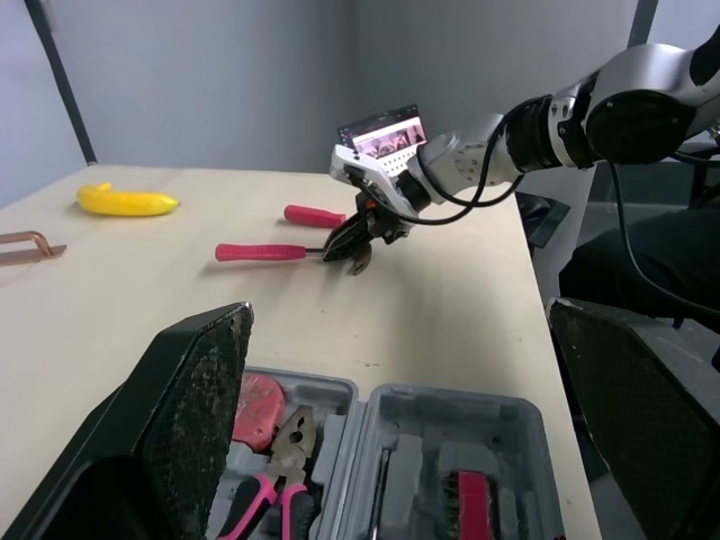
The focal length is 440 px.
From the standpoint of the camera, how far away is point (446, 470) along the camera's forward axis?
0.878 feet

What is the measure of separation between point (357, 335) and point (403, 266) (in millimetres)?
124

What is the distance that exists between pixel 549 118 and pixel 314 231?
0.31 m

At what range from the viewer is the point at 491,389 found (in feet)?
1.12

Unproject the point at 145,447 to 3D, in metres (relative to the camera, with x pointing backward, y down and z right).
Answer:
(-0.056, 0.022, -0.028)

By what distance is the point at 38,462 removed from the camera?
30.0 cm

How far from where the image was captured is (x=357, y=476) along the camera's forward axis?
0.866 feet

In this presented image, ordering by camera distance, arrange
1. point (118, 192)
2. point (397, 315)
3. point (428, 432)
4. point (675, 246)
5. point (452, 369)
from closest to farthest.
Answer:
1. point (428, 432)
2. point (452, 369)
3. point (397, 315)
4. point (118, 192)
5. point (675, 246)

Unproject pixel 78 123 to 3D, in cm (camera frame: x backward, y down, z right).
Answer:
(-89.5, -30.6, -58.0)

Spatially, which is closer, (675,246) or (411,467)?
(411,467)

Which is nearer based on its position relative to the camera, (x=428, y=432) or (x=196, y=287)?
(x=428, y=432)

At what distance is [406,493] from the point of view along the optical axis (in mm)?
257

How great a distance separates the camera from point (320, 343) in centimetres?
39.3

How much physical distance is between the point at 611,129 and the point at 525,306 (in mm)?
179

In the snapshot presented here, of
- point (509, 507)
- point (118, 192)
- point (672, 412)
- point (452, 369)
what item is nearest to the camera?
point (672, 412)

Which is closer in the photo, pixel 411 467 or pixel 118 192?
pixel 411 467

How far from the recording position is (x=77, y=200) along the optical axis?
27.70 inches

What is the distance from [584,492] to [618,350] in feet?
0.81

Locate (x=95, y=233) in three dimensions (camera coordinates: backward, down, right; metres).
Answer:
(-0.595, -0.053, -0.361)

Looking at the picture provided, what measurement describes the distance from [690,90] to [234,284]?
1.377 ft

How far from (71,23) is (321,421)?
3.203 ft

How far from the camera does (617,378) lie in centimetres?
7.7

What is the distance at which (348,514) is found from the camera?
244 millimetres
